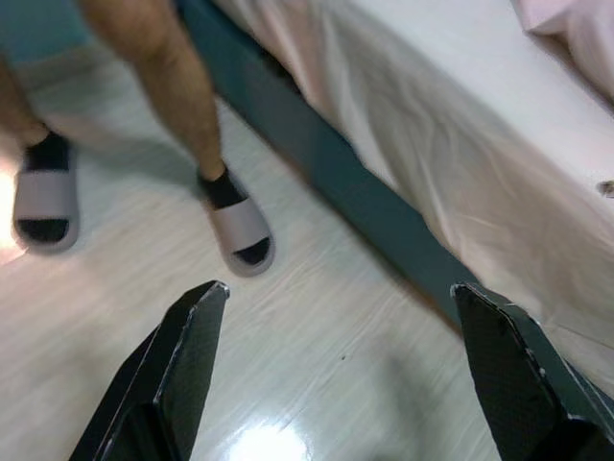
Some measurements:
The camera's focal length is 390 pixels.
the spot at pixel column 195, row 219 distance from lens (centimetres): 79.9
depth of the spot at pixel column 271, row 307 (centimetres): 75.1
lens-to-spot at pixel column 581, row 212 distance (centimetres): 50.7
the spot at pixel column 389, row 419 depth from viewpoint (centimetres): 73.6
